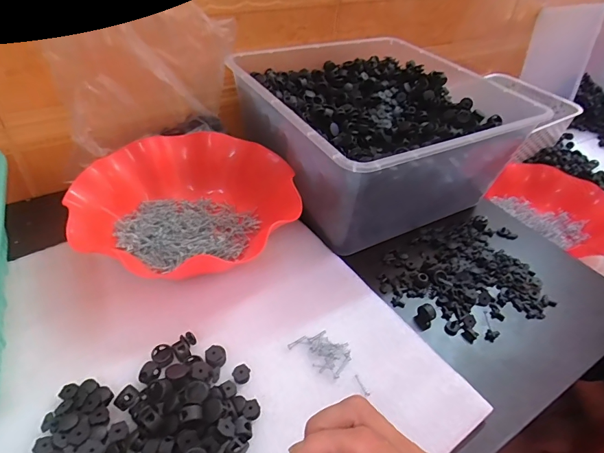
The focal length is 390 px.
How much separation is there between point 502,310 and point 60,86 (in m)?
0.525

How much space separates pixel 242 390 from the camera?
0.319 meters

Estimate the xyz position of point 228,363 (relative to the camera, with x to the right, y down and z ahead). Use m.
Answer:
(-0.063, 0.117, 0.335)

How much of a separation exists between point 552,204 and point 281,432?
631 millimetres

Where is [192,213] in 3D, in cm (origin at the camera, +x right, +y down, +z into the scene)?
(-12.7, -1.5, 45.6)

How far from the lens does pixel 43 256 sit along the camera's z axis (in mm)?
409

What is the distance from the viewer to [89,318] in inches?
14.25

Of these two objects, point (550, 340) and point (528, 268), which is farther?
point (528, 268)

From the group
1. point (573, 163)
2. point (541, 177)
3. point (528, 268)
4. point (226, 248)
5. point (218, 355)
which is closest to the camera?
point (218, 355)

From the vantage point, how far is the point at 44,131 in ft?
1.504

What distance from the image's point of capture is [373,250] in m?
0.457

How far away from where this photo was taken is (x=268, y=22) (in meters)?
0.519

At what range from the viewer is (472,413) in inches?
12.42

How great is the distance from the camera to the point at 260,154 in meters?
0.468

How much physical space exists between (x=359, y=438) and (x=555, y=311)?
1.038 feet

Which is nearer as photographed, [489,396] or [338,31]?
[489,396]

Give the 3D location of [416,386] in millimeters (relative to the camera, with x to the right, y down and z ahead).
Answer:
(96, 133, 328)

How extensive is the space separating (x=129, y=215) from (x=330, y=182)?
0.234 m

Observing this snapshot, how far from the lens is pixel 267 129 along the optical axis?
480 mm

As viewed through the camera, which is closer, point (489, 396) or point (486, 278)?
point (489, 396)

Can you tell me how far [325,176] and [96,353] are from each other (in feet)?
0.858

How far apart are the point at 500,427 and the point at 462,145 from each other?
0.849ft

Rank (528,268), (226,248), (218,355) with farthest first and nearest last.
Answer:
(528,268) → (226,248) → (218,355)
